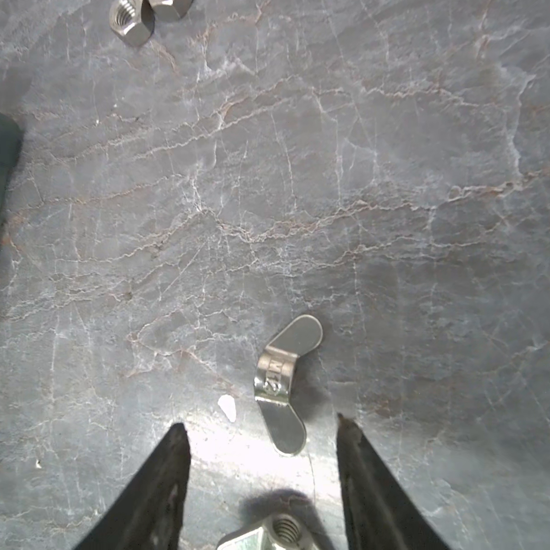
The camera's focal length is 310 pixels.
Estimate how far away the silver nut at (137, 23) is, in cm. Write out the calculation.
True span ≈ 2.7 cm
Endpoints: (110, 23), (153, 23)
Span in pixels = 153 - 110 = 43 px
Depth = focal length · true span / span in pixels = 310 · 2.7 / 43 = 19.5 cm
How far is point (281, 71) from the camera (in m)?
0.162
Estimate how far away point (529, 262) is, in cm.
12.2
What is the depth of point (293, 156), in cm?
15.6
